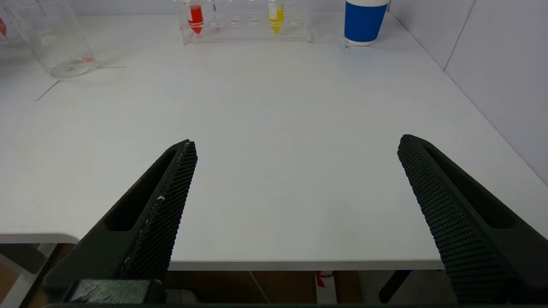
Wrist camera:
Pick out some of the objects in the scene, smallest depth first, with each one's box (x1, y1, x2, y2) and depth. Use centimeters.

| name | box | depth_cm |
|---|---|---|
| clear glass beaker | [0, 0, 97, 79] | 38.5 |
| blue paper cup | [345, 0, 389, 46] | 45.7 |
| clear test tube rack | [177, 0, 312, 44] | 58.3 |

